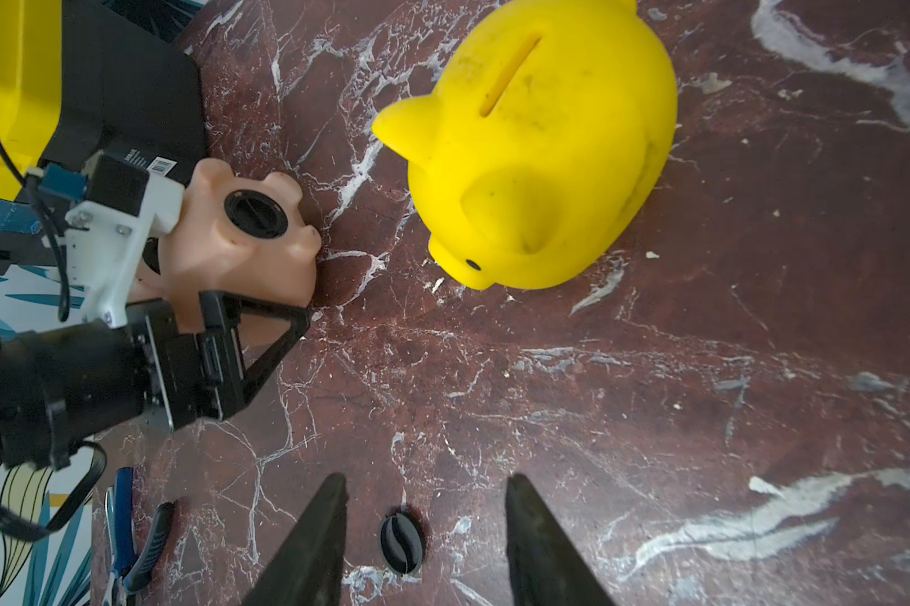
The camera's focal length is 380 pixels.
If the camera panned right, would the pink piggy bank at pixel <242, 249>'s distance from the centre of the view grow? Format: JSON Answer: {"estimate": "yes"}
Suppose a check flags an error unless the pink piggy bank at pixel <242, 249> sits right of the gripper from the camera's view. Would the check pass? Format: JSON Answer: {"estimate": "no"}
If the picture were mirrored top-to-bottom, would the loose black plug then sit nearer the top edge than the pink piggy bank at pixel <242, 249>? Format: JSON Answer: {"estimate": "yes"}
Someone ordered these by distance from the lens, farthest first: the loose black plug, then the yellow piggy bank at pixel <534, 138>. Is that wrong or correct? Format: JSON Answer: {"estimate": "correct"}
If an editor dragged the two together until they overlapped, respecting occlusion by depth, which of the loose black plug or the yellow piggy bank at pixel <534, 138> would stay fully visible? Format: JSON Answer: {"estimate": "the yellow piggy bank"}
